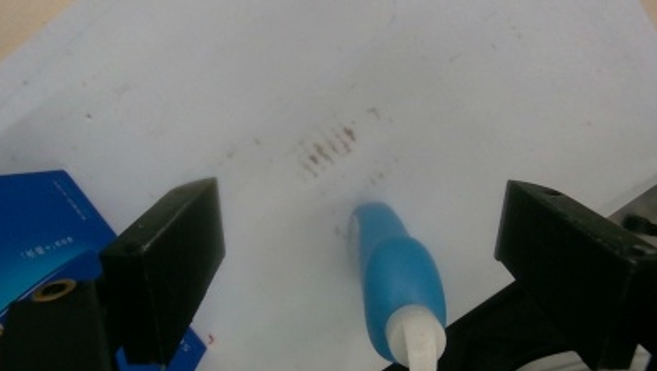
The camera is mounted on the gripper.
bottle position in the image	(400, 288)
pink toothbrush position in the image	pink toothbrush not found
camera-to-surface at (602, 97) distance (inches)	14.8
